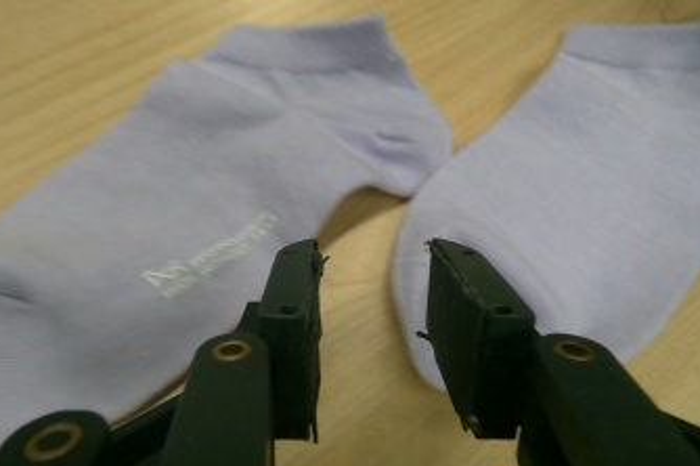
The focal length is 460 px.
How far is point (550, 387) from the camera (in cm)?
6.3
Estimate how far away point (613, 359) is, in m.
0.07
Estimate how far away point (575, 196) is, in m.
0.16
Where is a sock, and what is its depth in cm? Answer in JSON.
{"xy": [596, 194], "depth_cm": 16.0}
